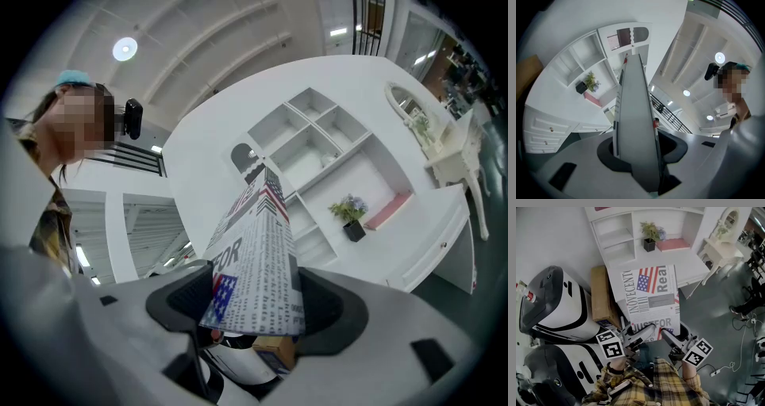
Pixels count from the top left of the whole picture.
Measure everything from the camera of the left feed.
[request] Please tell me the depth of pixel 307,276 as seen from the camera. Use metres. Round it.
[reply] 0.07 metres
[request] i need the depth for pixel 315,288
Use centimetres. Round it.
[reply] 6 centimetres
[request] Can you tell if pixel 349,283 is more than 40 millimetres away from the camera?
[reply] yes
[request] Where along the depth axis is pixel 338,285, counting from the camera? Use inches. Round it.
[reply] 2 inches
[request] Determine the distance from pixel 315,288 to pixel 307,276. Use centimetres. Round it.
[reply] 1 centimetre
